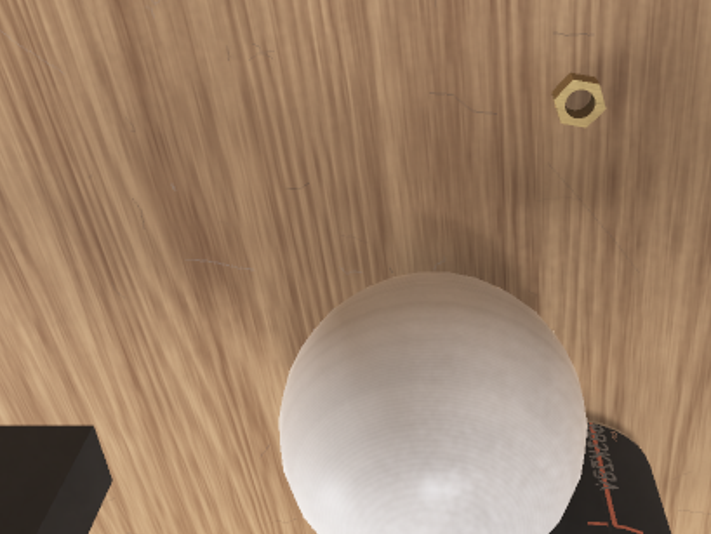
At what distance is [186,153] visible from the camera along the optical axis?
17.0 centimetres

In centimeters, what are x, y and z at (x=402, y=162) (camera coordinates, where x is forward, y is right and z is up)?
(16.6, 1.1, 2.4)

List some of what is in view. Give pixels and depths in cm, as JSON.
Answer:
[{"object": "ball", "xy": [433, 430], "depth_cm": 12.9}, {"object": "nut", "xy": [588, 110], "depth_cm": 15.1}]

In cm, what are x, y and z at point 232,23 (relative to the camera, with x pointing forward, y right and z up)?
(15.3, -2.5, 5.0)

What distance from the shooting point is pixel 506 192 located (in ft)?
0.547

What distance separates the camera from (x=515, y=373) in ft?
0.442

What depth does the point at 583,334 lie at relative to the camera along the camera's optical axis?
0.609ft

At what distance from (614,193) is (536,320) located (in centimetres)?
3.9

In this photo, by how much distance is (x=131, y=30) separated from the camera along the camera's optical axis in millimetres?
157

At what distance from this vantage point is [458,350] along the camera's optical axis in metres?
0.134

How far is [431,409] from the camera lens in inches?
5.12

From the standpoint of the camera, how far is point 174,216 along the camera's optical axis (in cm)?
18.0
